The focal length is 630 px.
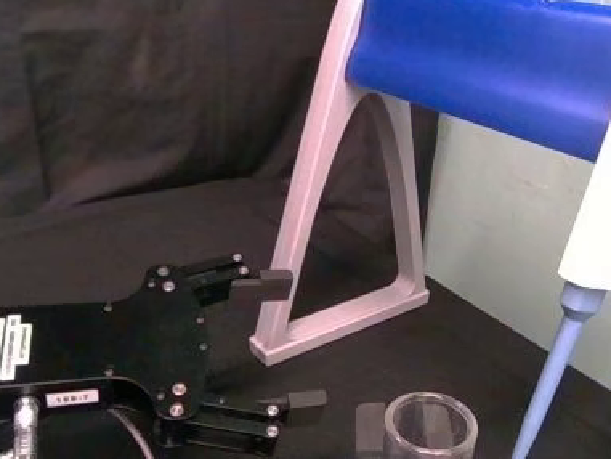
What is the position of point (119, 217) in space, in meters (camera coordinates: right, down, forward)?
(-0.198, -0.013, 0.693)

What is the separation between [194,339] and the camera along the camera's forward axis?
30.6cm

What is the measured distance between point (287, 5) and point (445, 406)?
0.670 meters

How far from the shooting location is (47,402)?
282mm

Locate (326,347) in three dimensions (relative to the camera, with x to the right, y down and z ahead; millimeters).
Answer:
(17, 92, 498)

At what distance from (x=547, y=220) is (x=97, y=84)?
0.572 m

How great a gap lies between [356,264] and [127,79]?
1.034 feet

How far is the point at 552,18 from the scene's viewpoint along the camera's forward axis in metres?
0.297

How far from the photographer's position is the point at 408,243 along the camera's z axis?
0.523 m

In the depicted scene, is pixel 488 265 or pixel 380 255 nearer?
pixel 380 255

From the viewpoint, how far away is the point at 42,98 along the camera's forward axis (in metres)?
0.657

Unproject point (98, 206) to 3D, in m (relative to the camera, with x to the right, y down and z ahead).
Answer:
(-0.227, -0.026, 0.716)

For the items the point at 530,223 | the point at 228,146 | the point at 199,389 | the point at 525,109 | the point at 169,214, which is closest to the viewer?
the point at 199,389

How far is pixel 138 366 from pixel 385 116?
0.251 meters

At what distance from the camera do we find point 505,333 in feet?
1.724

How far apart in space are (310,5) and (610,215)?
577mm

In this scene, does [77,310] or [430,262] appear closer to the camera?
[77,310]

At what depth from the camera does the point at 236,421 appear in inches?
11.33

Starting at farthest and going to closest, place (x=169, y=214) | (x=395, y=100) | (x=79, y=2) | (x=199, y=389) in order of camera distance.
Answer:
1. (x=169, y=214)
2. (x=79, y=2)
3. (x=395, y=100)
4. (x=199, y=389)

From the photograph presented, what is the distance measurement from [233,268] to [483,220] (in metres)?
0.636

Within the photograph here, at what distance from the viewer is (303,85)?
788 mm

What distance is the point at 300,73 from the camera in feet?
2.558

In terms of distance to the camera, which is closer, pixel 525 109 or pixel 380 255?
pixel 525 109
